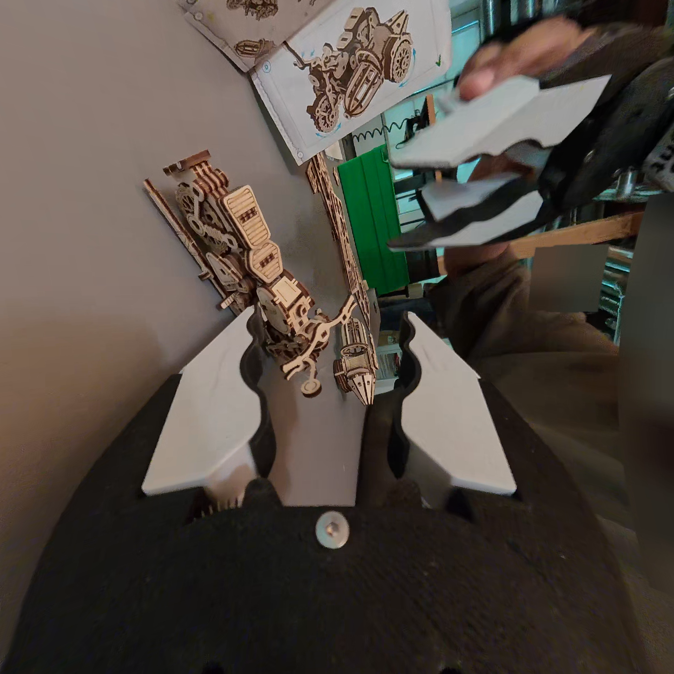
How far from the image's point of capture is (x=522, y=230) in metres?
0.191

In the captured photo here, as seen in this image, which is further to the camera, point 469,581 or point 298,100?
point 298,100

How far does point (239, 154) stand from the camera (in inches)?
8.26

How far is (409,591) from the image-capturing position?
0.043 meters

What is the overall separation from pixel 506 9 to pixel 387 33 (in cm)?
713.9

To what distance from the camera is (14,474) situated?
0.073m

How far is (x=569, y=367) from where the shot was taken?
38.4cm

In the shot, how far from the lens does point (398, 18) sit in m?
0.224

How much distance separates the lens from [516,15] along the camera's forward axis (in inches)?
150.01

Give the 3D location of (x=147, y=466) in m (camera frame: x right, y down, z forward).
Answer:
(-0.043, 0.029, 0.064)

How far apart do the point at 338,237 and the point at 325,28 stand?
0.811 ft

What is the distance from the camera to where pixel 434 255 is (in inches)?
101.89

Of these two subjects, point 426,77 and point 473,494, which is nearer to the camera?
point 473,494

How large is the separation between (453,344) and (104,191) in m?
0.518

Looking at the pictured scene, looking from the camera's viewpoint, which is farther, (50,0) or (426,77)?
(426,77)

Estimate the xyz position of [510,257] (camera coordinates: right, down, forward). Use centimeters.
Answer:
(26.7, -12.2, 43.4)

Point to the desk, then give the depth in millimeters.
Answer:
(91, 182), 103 millimeters

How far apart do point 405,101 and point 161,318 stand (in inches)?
211.47
